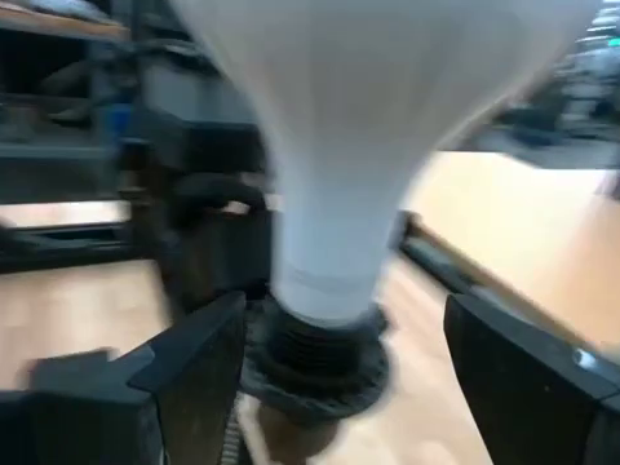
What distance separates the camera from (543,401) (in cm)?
6.9

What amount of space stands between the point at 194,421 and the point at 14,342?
15.28 inches

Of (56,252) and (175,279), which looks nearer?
(175,279)

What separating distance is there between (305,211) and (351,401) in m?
0.061

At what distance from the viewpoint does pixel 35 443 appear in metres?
0.035

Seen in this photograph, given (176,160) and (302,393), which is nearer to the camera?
(302,393)

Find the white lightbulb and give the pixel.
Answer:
[358, 129]

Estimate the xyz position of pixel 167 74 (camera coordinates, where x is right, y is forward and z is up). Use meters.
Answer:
(-0.072, 0.211, 0.080)

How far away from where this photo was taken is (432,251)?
654mm

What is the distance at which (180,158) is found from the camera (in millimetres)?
208

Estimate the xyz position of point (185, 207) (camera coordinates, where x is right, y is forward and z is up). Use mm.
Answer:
(-64, 215, 13)

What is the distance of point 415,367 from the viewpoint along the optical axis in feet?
1.380

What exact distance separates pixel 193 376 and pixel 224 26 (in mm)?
64

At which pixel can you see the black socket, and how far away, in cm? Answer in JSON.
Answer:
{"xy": [313, 368], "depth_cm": 12.6}

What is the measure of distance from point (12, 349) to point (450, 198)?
29.87 inches

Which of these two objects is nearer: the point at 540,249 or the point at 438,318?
the point at 438,318

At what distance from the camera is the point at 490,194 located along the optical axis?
92.3cm

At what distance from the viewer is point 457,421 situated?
0.367m

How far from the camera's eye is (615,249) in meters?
0.764
